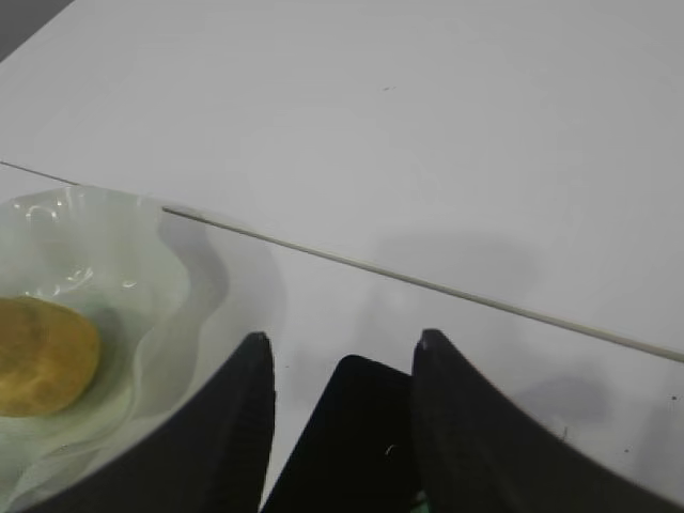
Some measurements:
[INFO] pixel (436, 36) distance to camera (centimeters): 46.1
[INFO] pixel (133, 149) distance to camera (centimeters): 47.5
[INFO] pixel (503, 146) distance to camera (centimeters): 36.2
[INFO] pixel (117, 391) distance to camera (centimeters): 31.9
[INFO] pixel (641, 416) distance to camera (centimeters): 23.9
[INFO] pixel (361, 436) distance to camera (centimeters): 21.2
